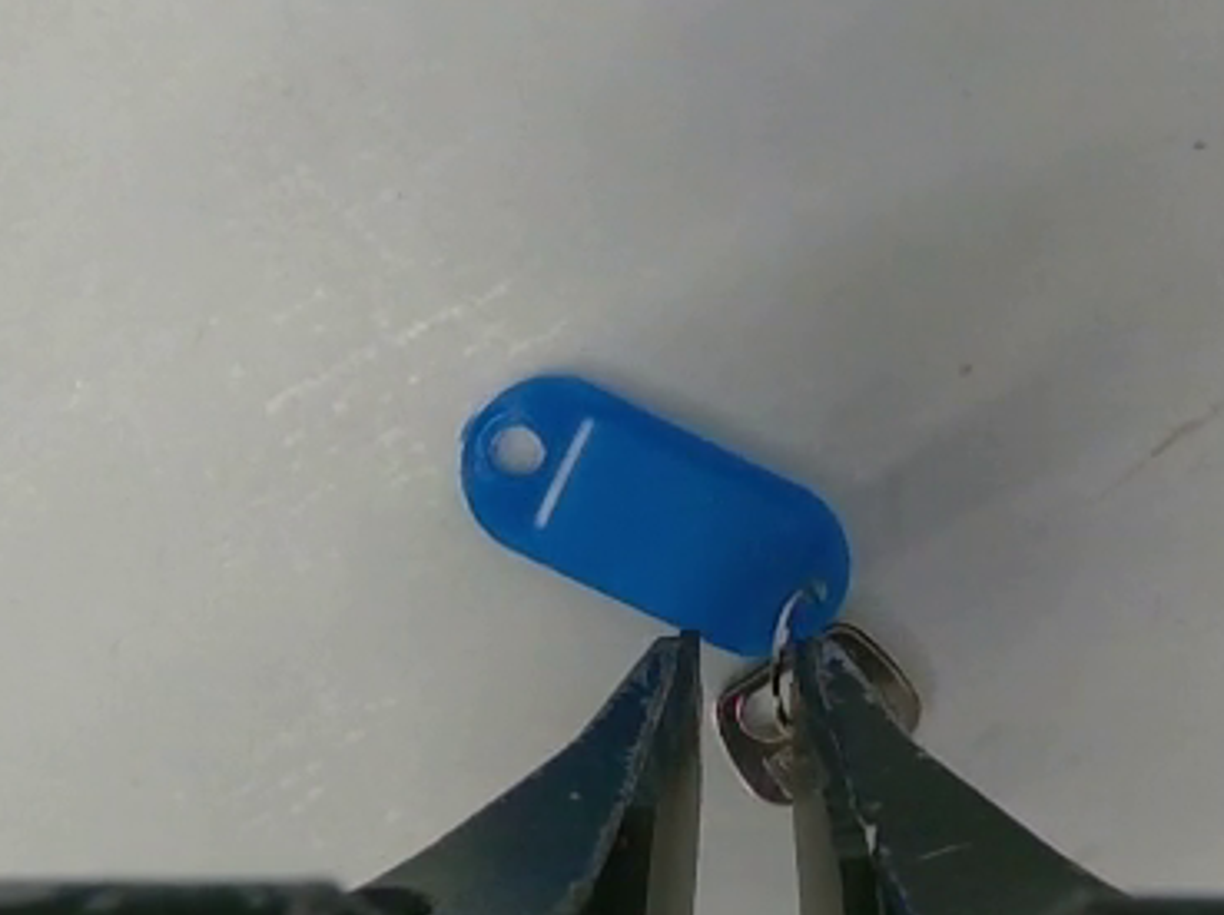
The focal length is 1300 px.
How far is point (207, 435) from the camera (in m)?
0.152
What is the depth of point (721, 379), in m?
0.155
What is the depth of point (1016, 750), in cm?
16.7
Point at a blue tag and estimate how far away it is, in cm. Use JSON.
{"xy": [625, 502], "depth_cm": 15.4}
